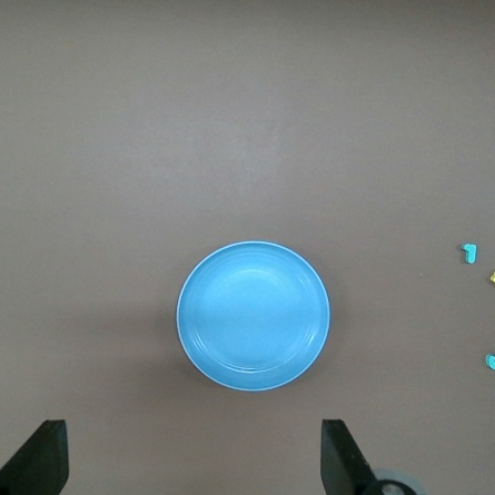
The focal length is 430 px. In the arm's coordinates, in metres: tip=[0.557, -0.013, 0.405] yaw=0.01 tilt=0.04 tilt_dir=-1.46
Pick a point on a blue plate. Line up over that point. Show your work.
Blue plate: at (253, 306)
Where the gripper would land: (213, 273)
Offset right in the picture ≈ 0.052 m
Offset up in the picture ≈ -0.046 m
Picture right, in the arm's axes = (cos(yaw), sin(yaw)) = (cos(0.01), sin(0.01)) = (1.000, 0.010)
Picture up, in the arm's axes = (-sin(yaw), cos(yaw)) = (-0.010, 1.000)
Move = offset right · picture right + offset up · picture up = 0.052 · (1.000, 0.010) + (-0.046) · (-0.010, 1.000) = (0.052, -0.045) m
Goal = tip + move = (0.557, -0.013) + (0.052, -0.045) = (0.609, -0.058) m
Distance to move = √(0.052² + (-0.045)²) = 0.069 m
Lined up before the move (within 0.02 m)? 0.069 ≥ 0.02, so no
